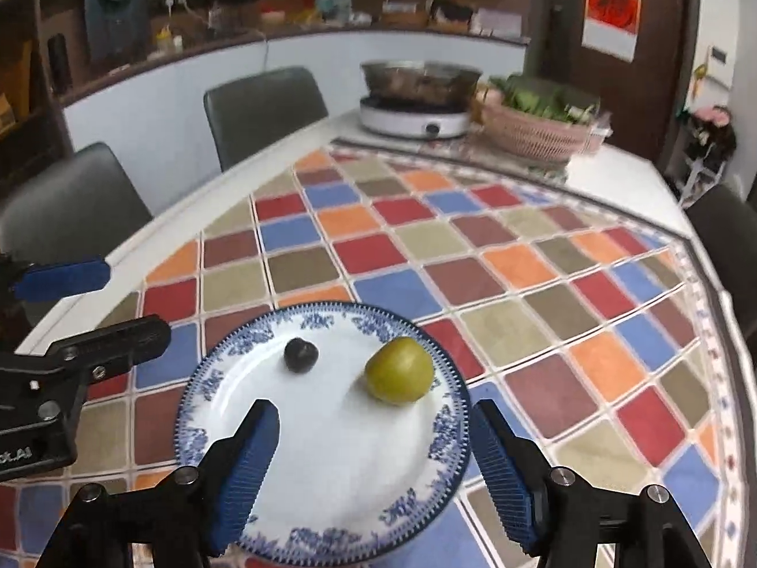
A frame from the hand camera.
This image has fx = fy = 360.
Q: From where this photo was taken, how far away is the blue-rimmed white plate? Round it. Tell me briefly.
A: Depth: 22 centimetres.
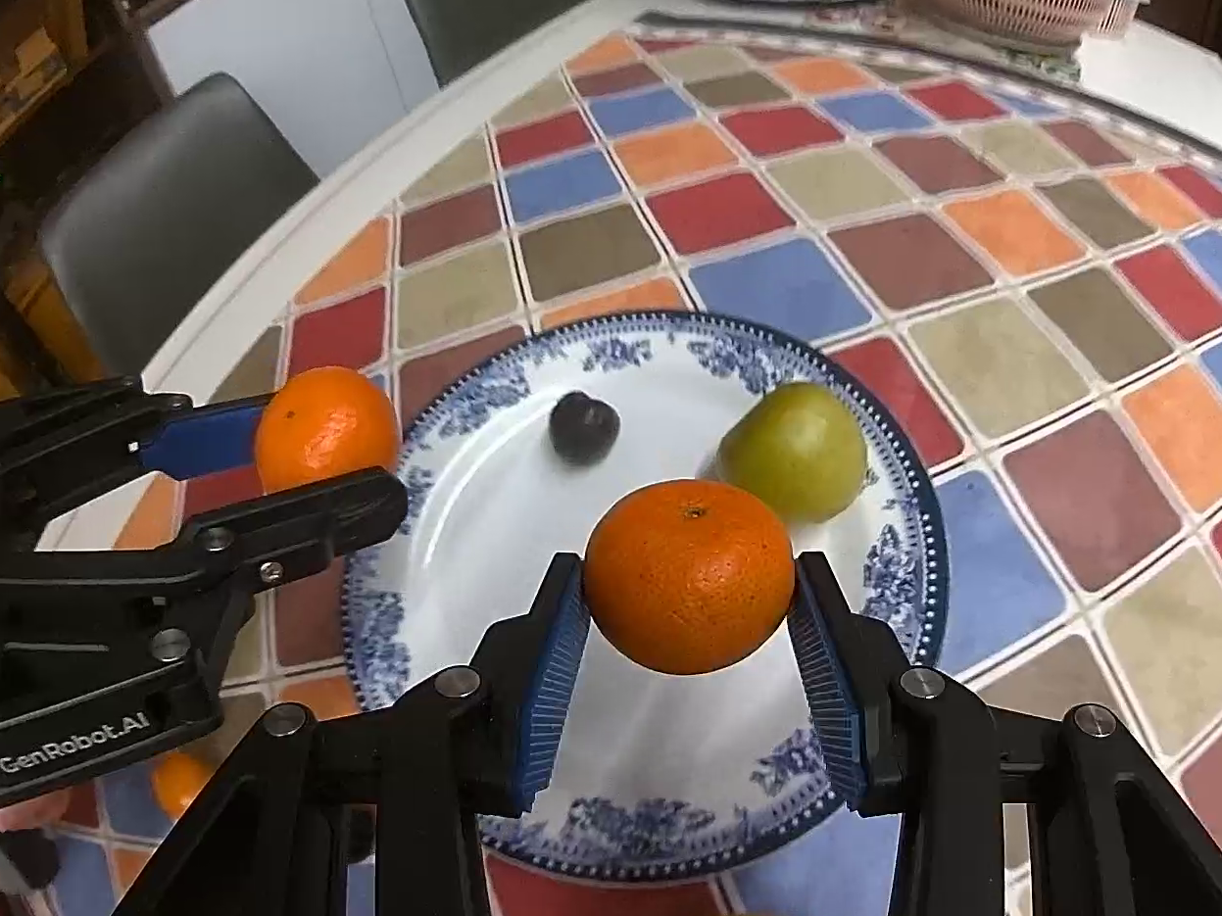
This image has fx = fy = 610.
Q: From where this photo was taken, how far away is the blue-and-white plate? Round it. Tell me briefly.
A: Depth: 16 centimetres.
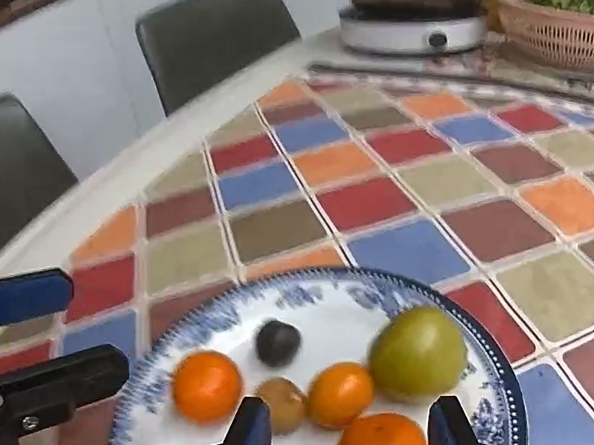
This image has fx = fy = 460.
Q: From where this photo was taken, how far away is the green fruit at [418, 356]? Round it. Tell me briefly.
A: Depth: 21 centimetres.
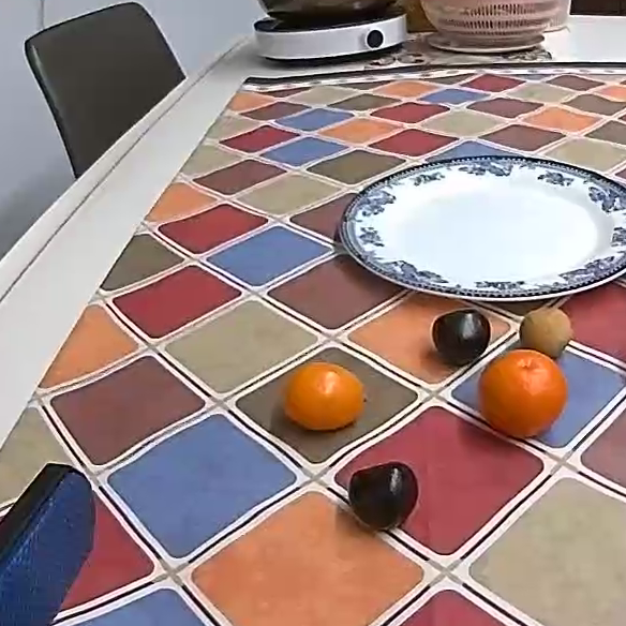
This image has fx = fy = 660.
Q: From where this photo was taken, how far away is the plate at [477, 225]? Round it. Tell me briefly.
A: Depth: 47 centimetres.
